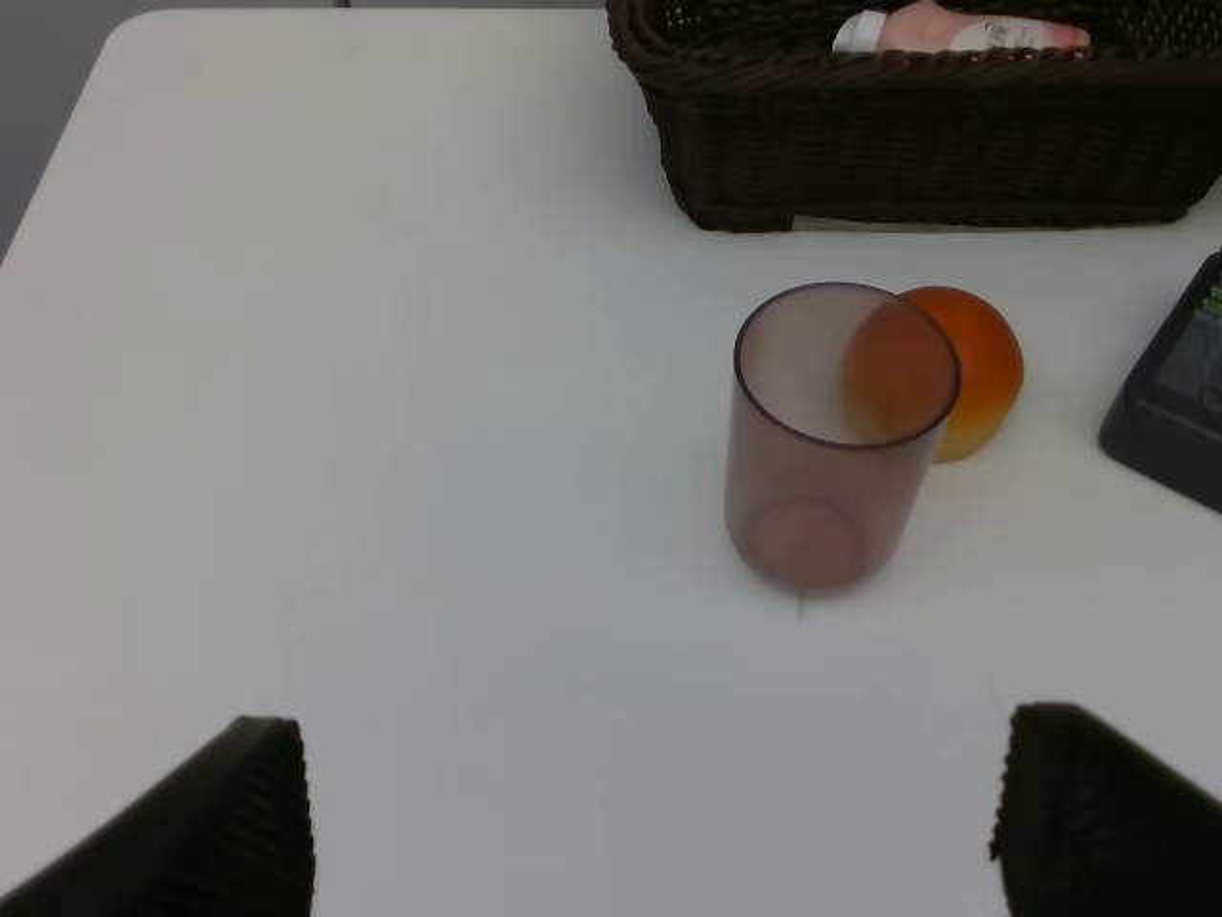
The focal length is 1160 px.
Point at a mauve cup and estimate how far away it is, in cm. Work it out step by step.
Position in the image: (846, 373)
Opposite edges: (763, 576), (878, 289)
Size in the image = √((878 - 763)² + (576 - 289)²) = 309 px
Real size ≈ 11.0 cm
Depth = focal length · real size / size in the image = 1160 · 11.0 / 309 = 41.3 cm
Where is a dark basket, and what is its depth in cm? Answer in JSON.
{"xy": [783, 128], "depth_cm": 47.0}
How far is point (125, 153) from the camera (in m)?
0.57
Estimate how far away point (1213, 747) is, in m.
0.39
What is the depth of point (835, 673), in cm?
41.0
